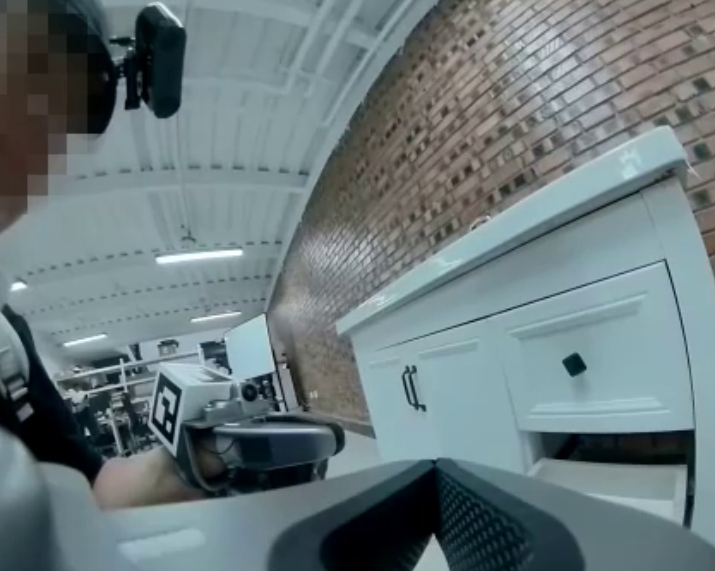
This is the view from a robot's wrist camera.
Guess how far the spot at (288, 362) is from the lens.

The depth is 429.6 cm.

For this image, determine the depth of the spot at (318, 436).

Depth: 17.6 cm.

I want to know how far the spot at (215, 170) is from the camera.

302.7 cm, roughly.

